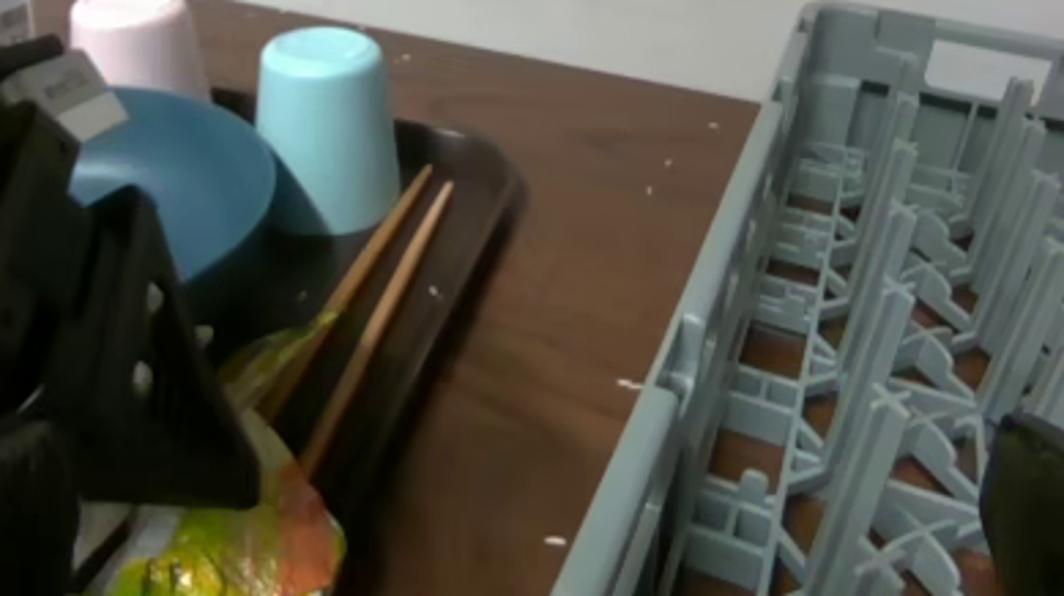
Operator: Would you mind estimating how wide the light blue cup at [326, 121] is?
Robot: 60 millimetres.
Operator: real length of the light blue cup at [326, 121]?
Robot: 100 millimetres.
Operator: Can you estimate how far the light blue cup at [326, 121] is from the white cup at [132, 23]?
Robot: 120 millimetres.
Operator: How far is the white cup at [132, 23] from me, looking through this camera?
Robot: 439 millimetres.
